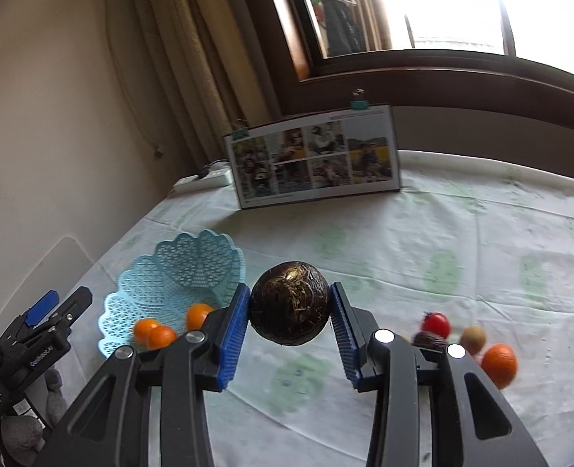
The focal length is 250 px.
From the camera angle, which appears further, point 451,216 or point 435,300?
point 451,216

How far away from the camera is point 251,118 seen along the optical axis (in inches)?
31.09

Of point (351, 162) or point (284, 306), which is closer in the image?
point (284, 306)

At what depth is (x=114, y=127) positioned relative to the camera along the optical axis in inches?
26.68

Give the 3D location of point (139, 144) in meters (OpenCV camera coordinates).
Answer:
(-0.567, -0.336, 0.780)

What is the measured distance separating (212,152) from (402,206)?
2.608 feet

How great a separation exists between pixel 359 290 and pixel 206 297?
18.9 cm

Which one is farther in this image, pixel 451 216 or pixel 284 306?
pixel 451 216

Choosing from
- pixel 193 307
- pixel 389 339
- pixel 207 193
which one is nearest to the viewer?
pixel 389 339

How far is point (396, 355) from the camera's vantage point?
0.213ft

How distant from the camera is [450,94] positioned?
0.49 metres

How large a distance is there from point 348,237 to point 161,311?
27.8 centimetres

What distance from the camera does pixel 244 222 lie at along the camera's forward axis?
1.389ft

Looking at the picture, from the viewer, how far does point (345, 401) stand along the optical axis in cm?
16.6

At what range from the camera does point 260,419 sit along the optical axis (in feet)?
0.56

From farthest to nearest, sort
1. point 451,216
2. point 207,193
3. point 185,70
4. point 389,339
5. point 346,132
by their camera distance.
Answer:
point 185,70
point 207,193
point 346,132
point 451,216
point 389,339

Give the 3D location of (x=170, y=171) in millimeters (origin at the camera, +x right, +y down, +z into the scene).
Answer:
(-480, -251, 909)

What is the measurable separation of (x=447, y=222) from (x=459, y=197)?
6.6 centimetres

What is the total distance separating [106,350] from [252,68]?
0.87m

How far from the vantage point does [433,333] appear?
0.17 metres

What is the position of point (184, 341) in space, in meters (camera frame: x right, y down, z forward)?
(-0.035, 0.037, 0.073)

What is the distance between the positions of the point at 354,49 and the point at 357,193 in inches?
58.84

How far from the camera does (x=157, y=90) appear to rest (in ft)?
2.50
